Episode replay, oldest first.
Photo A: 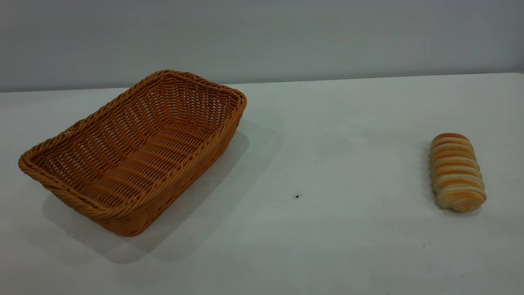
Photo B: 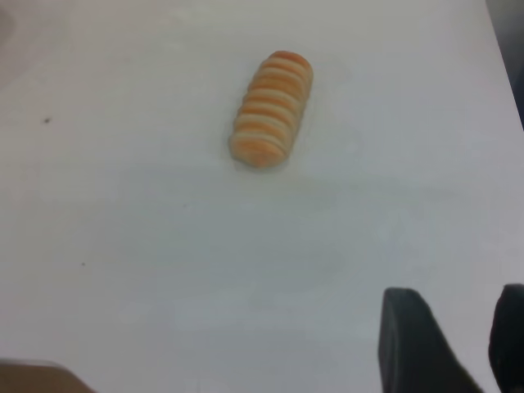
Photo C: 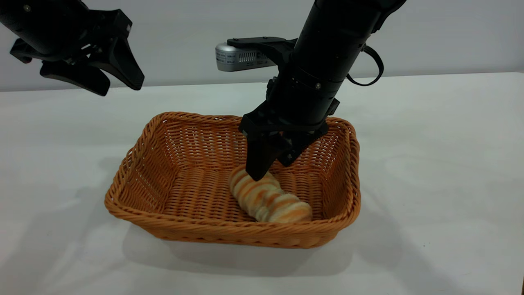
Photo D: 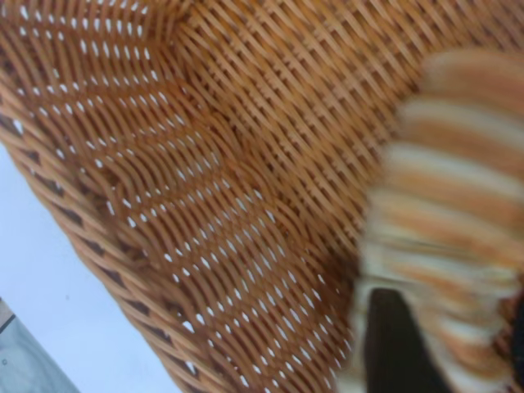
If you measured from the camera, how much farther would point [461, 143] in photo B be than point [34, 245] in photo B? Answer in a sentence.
How much farther point [461, 143] in photo B is than point [34, 245] in photo B from the camera: 8.3 centimeters.
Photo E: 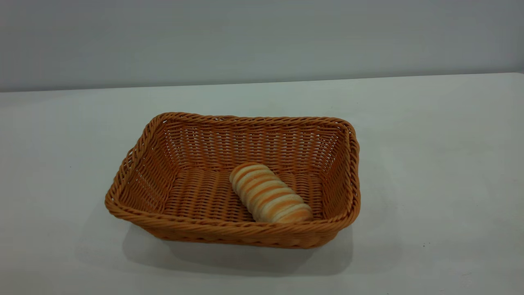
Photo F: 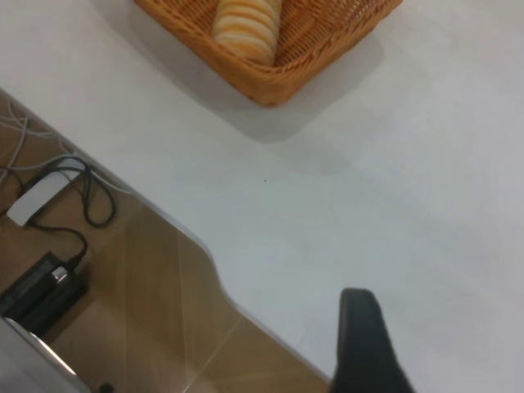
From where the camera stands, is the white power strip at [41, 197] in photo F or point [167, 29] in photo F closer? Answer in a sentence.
Of the white power strip at [41, 197] in photo F and point [167, 29] in photo F, nearest the camera position is point [167, 29] in photo F.
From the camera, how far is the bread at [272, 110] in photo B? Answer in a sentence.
The z-distance from the camera to the bread at [272, 110] in photo B is 49.0 centimeters.
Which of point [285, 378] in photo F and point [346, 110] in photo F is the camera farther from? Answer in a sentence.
Of point [285, 378] in photo F and point [346, 110] in photo F, the more remote from the camera is point [285, 378] in photo F.
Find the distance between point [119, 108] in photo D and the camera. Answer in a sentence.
The depth of point [119, 108] in photo D is 19.3 centimeters.
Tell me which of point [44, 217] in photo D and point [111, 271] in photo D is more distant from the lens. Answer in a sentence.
Of the two, point [44, 217] in photo D and point [111, 271] in photo D, the farther is point [44, 217] in photo D.
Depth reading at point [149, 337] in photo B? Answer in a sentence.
The z-distance from the camera to point [149, 337] in photo B is 41.4 centimeters.
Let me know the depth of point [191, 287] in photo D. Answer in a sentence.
Point [191, 287] in photo D lies at roughly 17.0 centimeters from the camera.
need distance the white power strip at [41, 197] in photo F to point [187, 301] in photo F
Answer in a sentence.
In the real scene, the white power strip at [41, 197] in photo F and point [187, 301] in photo F are separated by 50.6 centimeters, point to point.
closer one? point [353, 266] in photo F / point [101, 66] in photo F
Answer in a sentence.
Between point [353, 266] in photo F and point [101, 66] in photo F, the one more in the foreground is point [353, 266] in photo F.
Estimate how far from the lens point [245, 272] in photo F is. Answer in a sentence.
Point [245, 272] in photo F appears at a camera distance of 43.2 centimeters.
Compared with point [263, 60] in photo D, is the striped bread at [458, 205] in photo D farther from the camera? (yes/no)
No
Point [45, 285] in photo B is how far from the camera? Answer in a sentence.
Point [45, 285] in photo B has a depth from the camera of 43.0 centimeters.
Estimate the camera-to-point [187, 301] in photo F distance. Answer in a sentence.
The depth of point [187, 301] in photo F is 131.2 centimeters.
